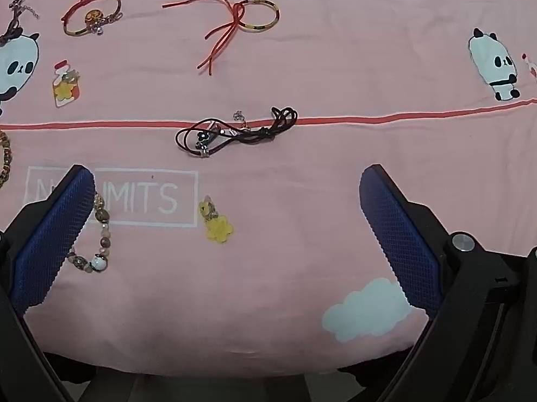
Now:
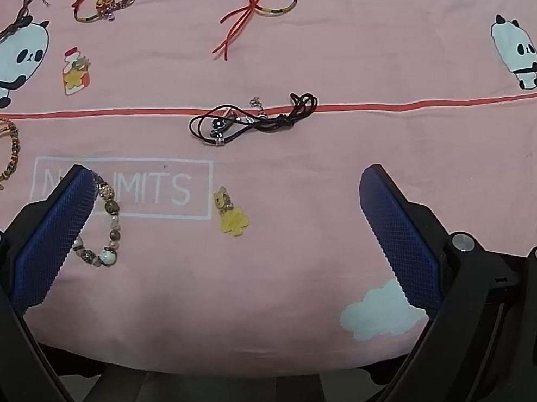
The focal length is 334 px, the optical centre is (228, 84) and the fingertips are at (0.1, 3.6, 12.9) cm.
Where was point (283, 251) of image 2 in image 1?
[266, 257]
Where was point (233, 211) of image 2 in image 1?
[217, 219]
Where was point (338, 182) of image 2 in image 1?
[319, 192]
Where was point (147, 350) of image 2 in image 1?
[139, 353]
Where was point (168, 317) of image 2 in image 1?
[158, 320]
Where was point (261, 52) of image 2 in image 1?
[244, 67]
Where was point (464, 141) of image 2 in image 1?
[441, 152]
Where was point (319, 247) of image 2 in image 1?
[302, 253]
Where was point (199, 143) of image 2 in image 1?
[185, 154]
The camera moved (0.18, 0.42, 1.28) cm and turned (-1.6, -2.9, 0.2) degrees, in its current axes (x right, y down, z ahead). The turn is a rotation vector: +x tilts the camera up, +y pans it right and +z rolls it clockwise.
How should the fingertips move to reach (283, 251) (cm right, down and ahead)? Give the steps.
Match in image 1: (266, 257)
Lens distortion: too large to triangulate
Estimated depth ≈ 21.1 cm
Right of the camera ≈ 3.9 cm
Down from the camera ≈ 11.8 cm
Offset = (right, down, depth) - fingertips = (3.9, 11.8, 21.1) - (0.1, 3.6, 12.9) = (3.8, 8.2, 8.2) cm
Between the fingers? no
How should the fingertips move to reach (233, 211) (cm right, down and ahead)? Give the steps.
Match in image 1: (217, 219)
Lens distortion: small
With the camera's turn undone = (217, 219) rotated by (1.6, 2.9, -0.2) degrees = (234, 208)
Parallax in y = 208 - 211 = -3 px, too small to triangulate
Estimated depth ≈ 22.7 cm
Right of the camera ≈ 0.3 cm
Down from the camera ≈ 9.2 cm
Offset = (right, down, depth) - fingertips = (0.3, 9.2, 22.7) - (0.1, 3.6, 12.9) = (0.2, 5.6, 9.8) cm
Between the fingers? no
